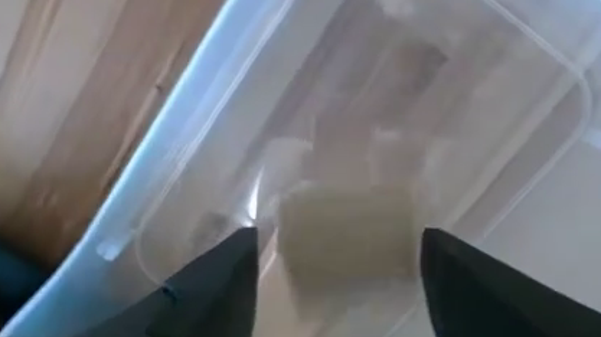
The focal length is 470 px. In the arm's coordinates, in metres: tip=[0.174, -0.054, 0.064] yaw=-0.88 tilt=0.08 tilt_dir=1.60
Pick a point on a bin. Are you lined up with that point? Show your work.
Bin: at (201, 154)
Spot straight below the gripper: (343, 158)
Gap right in the image ≈ -0.058 m
Gap up in the image ≈ 0.001 m
Image right, in the arm's axes = (cos(yaw), sin(yaw)) = (cos(-0.88), sin(-0.88)) = (0.637, -0.771)
Image up, in the arm's axes = (-sin(yaw), cos(yaw)) = (0.771, 0.637)
Move = gap right × image right + gap up × image up = -0.058 × (0.637, -0.771) + 0.001 × (0.771, 0.637) = (-0.036, 0.045) m
Target = tip + move = (0.174, -0.054) + (-0.036, 0.045) = (0.138, -0.009) m
Distance to move = √((-0.036)² + 0.045²) = 0.058 m
Lined up (within 0.02 m)? 0.058 ≥ 0.02, so no
